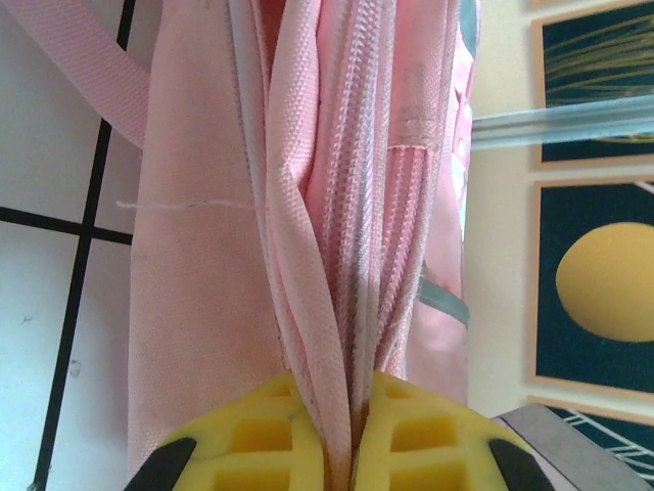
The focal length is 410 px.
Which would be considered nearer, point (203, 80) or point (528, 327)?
point (203, 80)

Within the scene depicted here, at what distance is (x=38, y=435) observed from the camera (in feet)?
0.392

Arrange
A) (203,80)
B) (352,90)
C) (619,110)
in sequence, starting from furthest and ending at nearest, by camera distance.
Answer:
(619,110), (203,80), (352,90)

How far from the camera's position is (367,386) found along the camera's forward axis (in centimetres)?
7.7

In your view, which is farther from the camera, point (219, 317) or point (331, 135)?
point (219, 317)

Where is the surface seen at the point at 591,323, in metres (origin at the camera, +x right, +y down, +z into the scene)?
(0.405, 0.115, 0.609)

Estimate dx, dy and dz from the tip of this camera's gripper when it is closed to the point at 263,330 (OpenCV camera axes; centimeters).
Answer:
(-1.9, -1.0, 2.2)

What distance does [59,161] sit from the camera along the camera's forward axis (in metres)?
0.122

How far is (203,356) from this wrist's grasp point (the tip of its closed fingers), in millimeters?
43

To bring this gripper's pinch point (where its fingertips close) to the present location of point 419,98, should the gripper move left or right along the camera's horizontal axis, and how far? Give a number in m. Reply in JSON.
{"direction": "right", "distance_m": 0.021}

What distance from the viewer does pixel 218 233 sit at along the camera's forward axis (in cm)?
11.7

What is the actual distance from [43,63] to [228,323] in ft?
0.308

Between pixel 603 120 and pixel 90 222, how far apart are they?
0.739 meters

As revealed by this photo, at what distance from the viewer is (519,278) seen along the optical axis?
2.174 ft

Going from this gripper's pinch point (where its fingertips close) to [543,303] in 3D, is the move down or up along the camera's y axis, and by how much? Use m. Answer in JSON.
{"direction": "down", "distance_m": 0.054}

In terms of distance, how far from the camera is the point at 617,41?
0.489 metres

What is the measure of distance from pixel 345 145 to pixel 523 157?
0.715 meters

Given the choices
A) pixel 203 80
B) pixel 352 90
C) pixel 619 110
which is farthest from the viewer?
pixel 619 110

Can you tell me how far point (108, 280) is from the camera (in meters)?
0.137

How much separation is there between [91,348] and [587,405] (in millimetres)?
687

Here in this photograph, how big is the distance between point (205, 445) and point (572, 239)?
0.711 m

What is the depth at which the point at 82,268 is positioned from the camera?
5.08 inches

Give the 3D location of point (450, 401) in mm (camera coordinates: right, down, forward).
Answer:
(23, 29, 75)

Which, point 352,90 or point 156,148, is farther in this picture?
point 156,148

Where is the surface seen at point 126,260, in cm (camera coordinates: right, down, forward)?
(-7.0, 0.4, 14.2)

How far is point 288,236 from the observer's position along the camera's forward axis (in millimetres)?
74

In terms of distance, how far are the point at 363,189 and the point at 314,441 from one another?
4.5 centimetres
